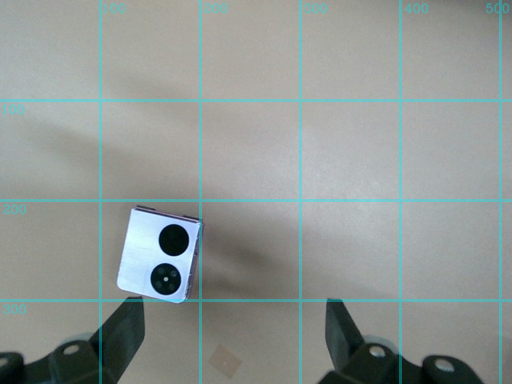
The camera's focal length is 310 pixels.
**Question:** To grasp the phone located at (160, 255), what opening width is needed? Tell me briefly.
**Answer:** About 0.076 m, judging by the image.

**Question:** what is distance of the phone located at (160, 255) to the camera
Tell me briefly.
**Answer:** 0.313 m, roughly.

